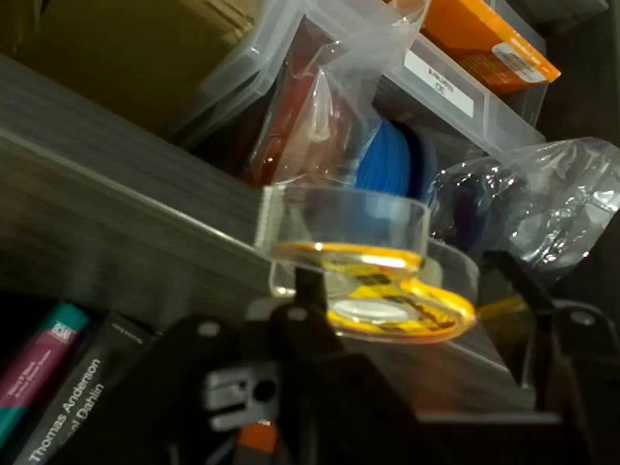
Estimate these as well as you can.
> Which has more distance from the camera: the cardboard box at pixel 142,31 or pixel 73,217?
cardboard box at pixel 142,31
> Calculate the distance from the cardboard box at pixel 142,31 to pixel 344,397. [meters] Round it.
0.30
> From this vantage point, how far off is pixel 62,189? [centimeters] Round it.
20
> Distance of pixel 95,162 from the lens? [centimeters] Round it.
18
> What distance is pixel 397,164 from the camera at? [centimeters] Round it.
46
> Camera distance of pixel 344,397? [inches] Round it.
4
